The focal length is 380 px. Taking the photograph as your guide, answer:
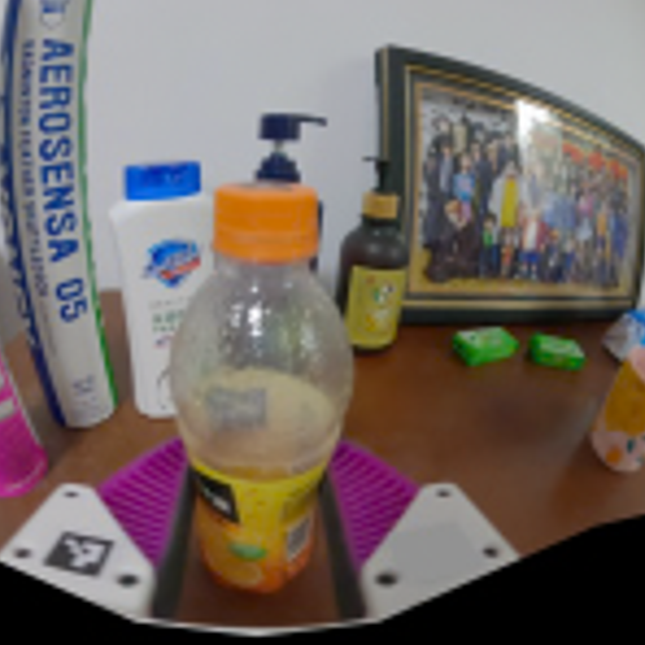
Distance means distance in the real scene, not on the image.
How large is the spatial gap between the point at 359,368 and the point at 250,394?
0.309 meters

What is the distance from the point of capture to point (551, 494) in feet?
0.817

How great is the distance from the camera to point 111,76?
36.3 centimetres

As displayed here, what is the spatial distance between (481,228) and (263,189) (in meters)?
0.450

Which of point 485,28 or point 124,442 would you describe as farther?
point 485,28

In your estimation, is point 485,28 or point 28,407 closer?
point 28,407

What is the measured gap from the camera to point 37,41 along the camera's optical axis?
0.422ft

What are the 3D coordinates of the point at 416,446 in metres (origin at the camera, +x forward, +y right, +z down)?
(0.307, 0.082, 0.106)

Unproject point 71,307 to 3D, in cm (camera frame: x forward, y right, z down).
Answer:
(22.5, -17.3, -0.8)

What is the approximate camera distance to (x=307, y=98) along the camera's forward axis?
42.7 centimetres

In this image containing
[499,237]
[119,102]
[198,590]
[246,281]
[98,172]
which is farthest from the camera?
[499,237]

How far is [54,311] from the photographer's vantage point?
8.50 inches

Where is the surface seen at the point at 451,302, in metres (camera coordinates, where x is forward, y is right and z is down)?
(0.494, 0.175, -0.023)

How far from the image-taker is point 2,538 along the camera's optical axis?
15.2 centimetres

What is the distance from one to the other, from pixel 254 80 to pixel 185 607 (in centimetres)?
53.2

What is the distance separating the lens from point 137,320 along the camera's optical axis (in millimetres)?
254

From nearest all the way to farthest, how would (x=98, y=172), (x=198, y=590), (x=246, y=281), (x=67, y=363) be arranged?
1. (x=246, y=281)
2. (x=198, y=590)
3. (x=67, y=363)
4. (x=98, y=172)

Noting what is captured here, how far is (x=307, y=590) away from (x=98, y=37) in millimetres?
627

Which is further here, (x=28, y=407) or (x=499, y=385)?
(x=499, y=385)

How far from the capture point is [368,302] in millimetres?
386

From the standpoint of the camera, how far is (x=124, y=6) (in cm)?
31.7

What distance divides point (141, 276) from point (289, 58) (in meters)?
0.355

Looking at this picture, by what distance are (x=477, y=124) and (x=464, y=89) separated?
5.1 cm
